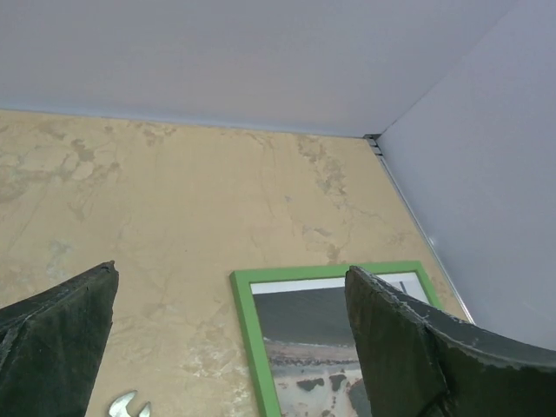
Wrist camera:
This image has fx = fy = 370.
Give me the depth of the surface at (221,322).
0.535 m
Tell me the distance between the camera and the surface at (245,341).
0.533 m
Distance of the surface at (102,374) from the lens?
0.425 m
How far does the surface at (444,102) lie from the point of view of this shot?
0.917 m
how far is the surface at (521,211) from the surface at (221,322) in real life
0.651 m
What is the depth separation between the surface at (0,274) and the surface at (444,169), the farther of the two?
0.494 m
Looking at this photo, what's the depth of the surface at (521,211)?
0.790 m
